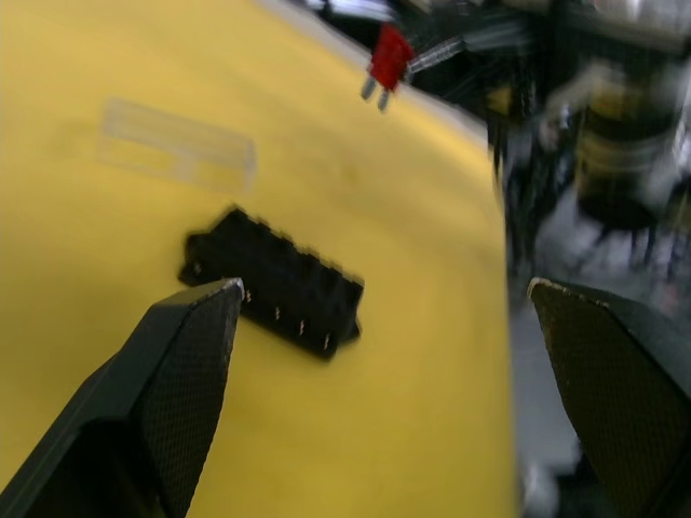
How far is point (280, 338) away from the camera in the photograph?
0.716 feet

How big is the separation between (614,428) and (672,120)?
12.09 inches

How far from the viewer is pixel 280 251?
0.744 feet

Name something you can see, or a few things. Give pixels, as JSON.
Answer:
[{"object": "clear cover", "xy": [177, 145]}]

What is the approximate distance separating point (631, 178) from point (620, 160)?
0.020 metres

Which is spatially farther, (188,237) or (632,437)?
(188,237)

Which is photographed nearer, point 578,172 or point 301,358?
point 301,358

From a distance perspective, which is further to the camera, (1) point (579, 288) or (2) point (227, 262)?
(2) point (227, 262)

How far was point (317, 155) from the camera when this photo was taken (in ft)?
1.177

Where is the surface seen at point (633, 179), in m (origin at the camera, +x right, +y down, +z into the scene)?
(0.227, -0.063, 0.326)

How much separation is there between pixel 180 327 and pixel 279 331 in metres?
0.149

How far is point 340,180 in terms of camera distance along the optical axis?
34.8cm

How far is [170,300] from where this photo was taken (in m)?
0.078

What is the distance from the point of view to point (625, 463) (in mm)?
67

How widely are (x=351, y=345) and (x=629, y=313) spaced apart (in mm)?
176

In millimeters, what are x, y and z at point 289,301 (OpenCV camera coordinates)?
(-27, 21, 216)

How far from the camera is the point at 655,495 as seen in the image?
0.062m

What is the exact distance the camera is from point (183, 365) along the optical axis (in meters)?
0.068
